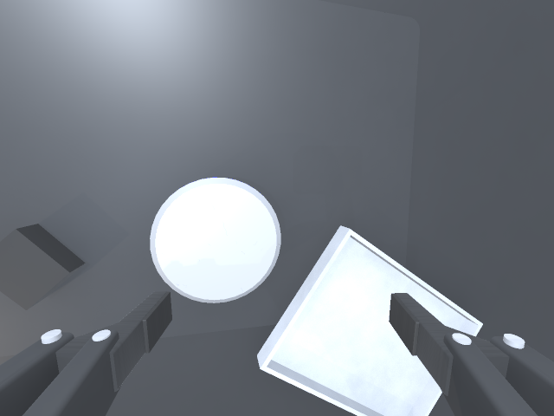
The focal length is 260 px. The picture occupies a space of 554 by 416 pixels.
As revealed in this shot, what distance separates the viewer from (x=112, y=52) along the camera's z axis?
17.3 cm

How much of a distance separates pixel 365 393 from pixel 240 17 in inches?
13.37

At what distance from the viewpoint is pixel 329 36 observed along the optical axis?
206mm

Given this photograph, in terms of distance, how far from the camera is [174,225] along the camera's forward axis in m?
0.160

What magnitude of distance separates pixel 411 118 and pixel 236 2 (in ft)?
0.561

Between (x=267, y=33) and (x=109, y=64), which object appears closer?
(x=109, y=64)

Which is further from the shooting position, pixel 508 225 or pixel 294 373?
pixel 508 225

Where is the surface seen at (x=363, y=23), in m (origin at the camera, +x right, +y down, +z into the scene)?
(0.072, -0.152, 0.211)

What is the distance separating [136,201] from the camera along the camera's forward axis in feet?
0.608

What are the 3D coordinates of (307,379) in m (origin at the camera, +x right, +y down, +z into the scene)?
(0.027, 0.150, 0.225)

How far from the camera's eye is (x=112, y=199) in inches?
7.16

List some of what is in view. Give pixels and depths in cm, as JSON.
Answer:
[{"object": "tray", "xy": [357, 333], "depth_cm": 23.5}, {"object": "can", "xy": [215, 240], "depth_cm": 16.6}, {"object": "block", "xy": [34, 265], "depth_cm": 15.8}]

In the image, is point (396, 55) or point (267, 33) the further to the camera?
point (396, 55)

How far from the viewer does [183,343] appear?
0.674 ft

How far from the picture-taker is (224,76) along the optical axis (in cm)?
19.1

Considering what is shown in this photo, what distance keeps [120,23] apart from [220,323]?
0.228 m

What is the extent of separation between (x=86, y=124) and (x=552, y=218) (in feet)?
1.493

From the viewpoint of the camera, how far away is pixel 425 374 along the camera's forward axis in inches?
10.17
